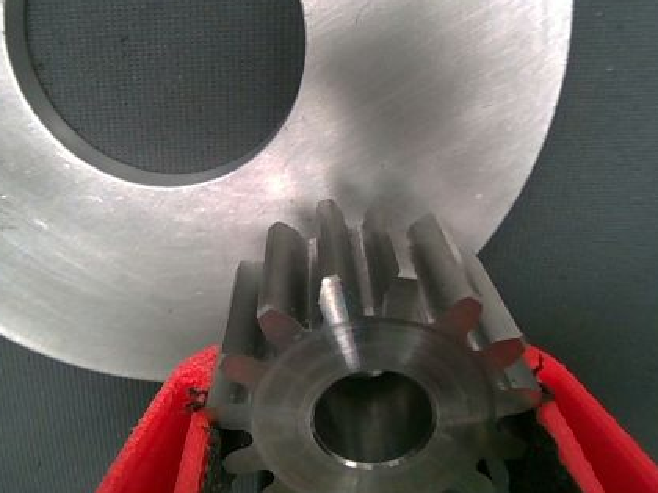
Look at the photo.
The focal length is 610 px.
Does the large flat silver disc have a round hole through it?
Yes, the large flat silver disc has a round hole through it.
what is distance of the spot at (489, 179) to the camera
10.6 centimeters
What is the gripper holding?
A metal gear
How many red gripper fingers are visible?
Two
Which is the far one, the disc at (430, 36) or the spot at (58, 484)?
the spot at (58, 484)
